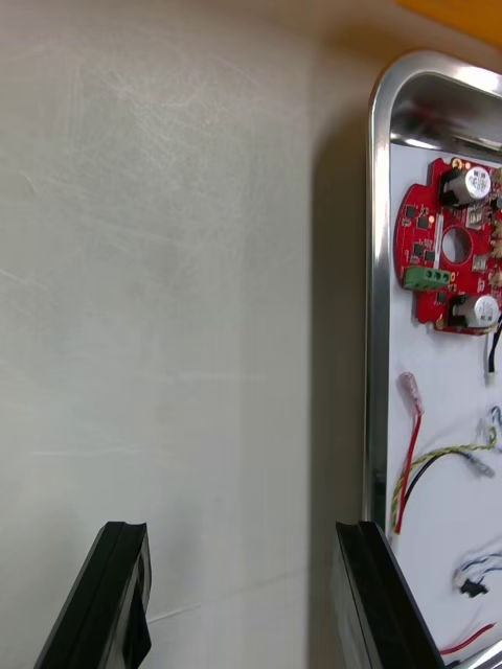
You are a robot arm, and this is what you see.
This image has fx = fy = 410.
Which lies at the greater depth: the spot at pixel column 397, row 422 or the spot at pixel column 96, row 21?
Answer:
The spot at pixel column 397, row 422
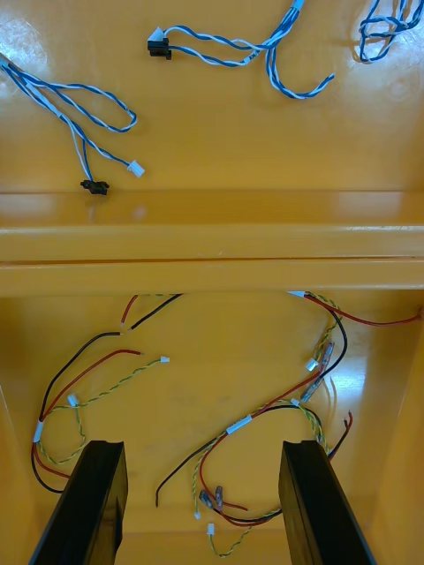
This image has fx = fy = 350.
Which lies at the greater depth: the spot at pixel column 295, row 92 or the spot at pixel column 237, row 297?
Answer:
The spot at pixel column 237, row 297
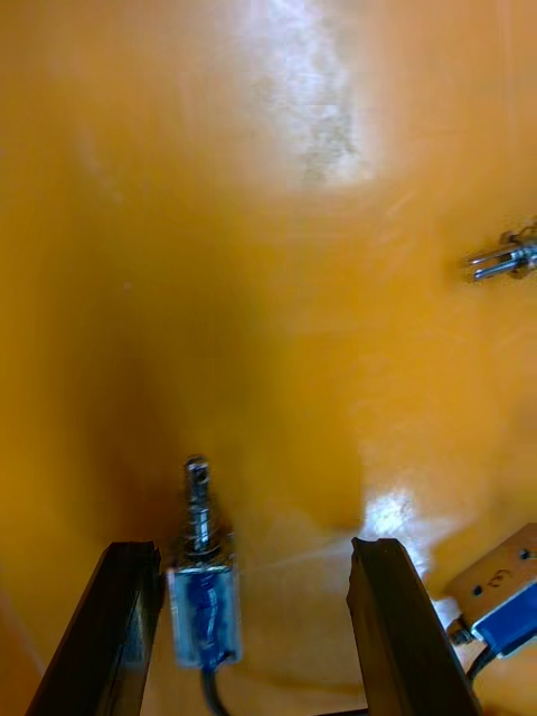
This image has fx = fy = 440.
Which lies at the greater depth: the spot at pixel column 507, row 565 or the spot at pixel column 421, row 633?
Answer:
The spot at pixel column 507, row 565
